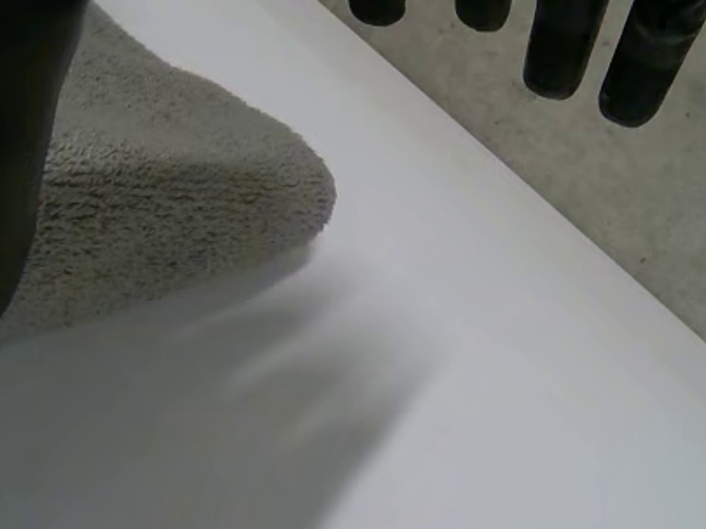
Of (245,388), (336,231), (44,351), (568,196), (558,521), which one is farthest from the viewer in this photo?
(568,196)

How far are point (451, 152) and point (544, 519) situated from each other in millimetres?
367

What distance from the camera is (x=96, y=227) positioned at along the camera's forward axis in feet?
0.532

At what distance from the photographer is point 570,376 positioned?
375mm

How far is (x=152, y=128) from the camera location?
21.1cm

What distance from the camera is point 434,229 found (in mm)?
415

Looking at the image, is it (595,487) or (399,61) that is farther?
(399,61)

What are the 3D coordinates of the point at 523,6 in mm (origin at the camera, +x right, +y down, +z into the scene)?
(156, -237, 630)

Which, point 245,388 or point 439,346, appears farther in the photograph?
point 439,346

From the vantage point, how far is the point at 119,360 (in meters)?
0.190

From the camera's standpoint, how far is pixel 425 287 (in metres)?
0.341

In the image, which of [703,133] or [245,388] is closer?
[245,388]

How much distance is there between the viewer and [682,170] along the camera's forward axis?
615 mm

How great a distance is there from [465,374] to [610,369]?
0.164 m

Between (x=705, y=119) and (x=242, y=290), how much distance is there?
0.510 m

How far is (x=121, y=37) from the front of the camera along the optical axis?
0.266 meters

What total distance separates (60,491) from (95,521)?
10mm

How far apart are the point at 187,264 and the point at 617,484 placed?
0.748ft

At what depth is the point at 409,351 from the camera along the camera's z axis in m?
0.287

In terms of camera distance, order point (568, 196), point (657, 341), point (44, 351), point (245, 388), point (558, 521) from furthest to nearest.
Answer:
point (568, 196)
point (657, 341)
point (558, 521)
point (245, 388)
point (44, 351)

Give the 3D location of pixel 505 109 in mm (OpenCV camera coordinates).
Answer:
(147, -149, 661)

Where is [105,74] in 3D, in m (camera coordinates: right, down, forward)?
(-0.083, -0.064, 0.230)

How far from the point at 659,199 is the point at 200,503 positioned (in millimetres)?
569
